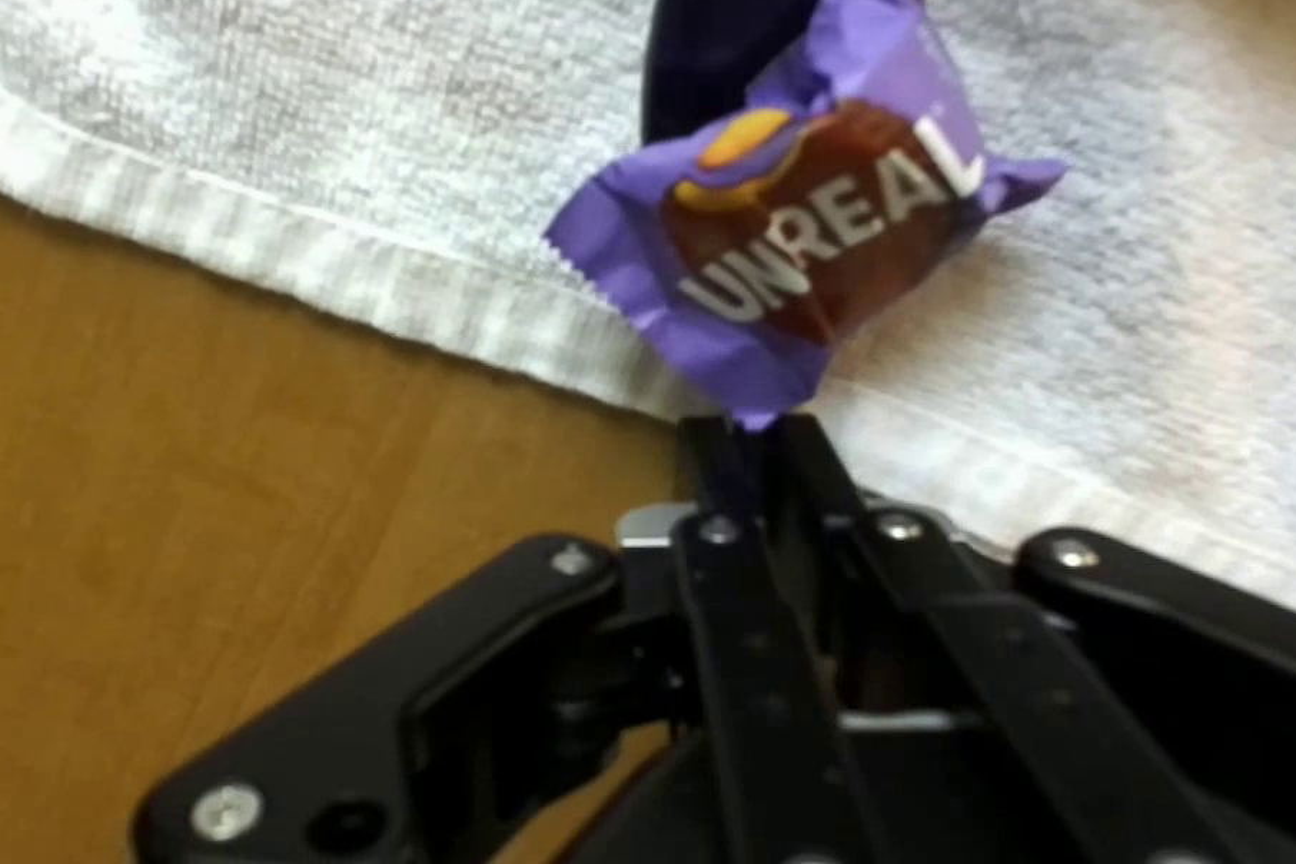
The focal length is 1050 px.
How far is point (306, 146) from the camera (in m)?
0.165
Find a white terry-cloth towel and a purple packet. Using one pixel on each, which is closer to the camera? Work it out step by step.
White terry-cloth towel: at (271, 43), depth: about 15.9 cm
Purple packet: at (754, 232), depth: about 13.2 cm
Depths: 13.2 < 15.9
Closer to the camera: purple packet
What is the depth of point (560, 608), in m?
0.111
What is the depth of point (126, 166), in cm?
16.7
